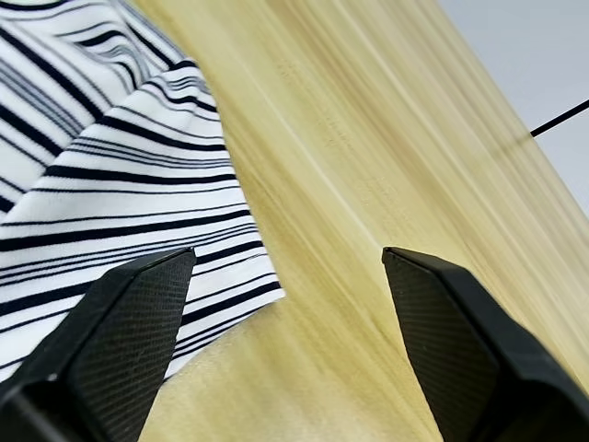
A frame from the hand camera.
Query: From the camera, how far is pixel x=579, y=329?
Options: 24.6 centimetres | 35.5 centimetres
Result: 35.5 centimetres
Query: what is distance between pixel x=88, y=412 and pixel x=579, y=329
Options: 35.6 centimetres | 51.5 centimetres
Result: 51.5 centimetres
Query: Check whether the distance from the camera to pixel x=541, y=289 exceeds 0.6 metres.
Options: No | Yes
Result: No
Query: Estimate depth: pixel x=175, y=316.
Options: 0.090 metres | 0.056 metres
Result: 0.090 metres
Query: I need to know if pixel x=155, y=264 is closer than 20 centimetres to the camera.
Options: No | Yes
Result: Yes
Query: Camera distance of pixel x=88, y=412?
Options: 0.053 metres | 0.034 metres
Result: 0.053 metres
